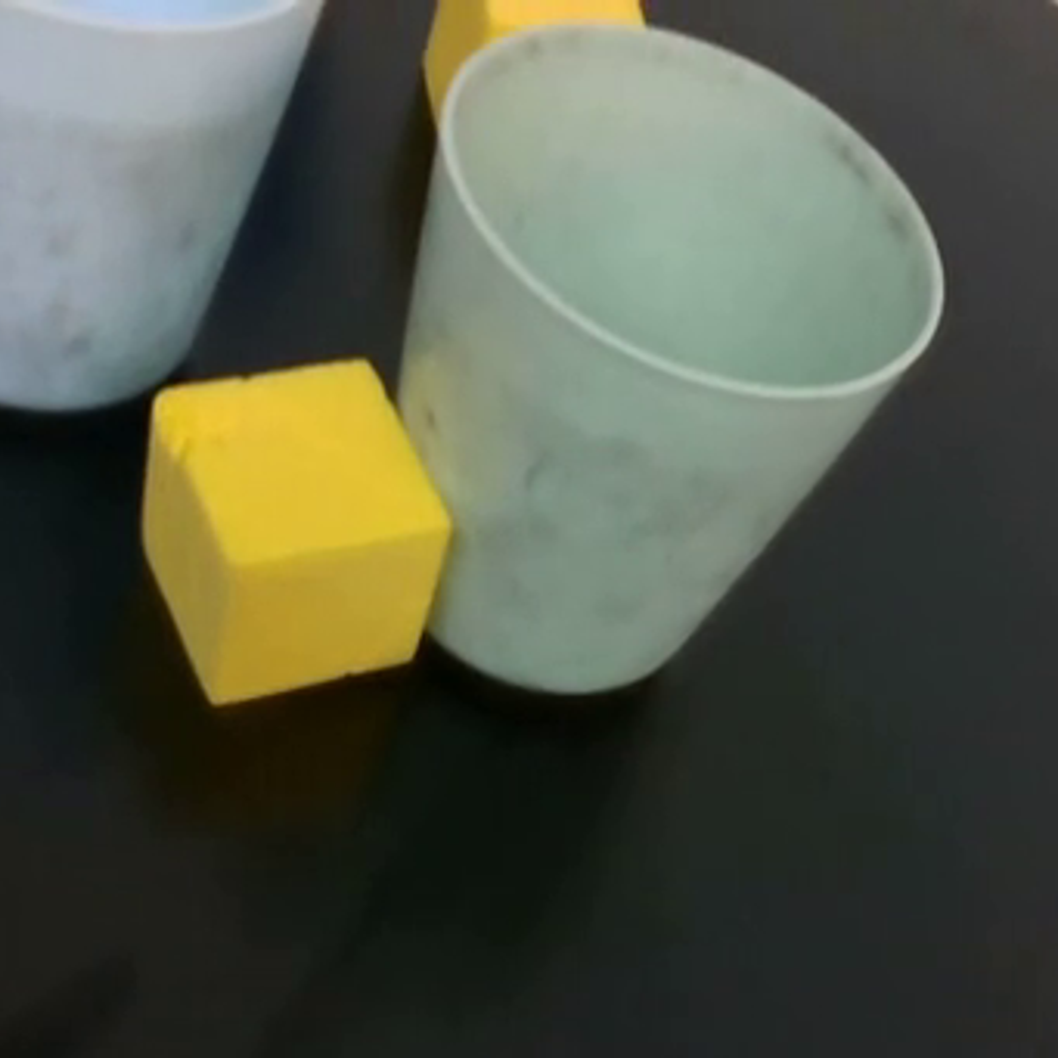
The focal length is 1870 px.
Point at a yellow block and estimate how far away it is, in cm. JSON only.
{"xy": [299, 529], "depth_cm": 29.1}
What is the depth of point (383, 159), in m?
0.415
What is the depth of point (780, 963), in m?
0.318
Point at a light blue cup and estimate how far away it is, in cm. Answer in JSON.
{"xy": [677, 293], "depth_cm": 33.4}
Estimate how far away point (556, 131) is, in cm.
30.6
